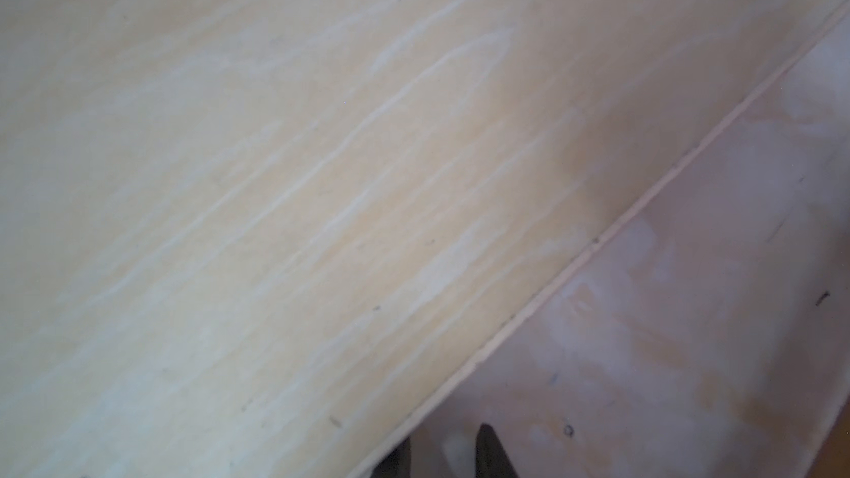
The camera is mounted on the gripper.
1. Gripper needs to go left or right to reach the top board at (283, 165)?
left
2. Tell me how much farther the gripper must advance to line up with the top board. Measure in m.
approx. 0.020 m
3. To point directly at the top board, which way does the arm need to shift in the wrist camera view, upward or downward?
up
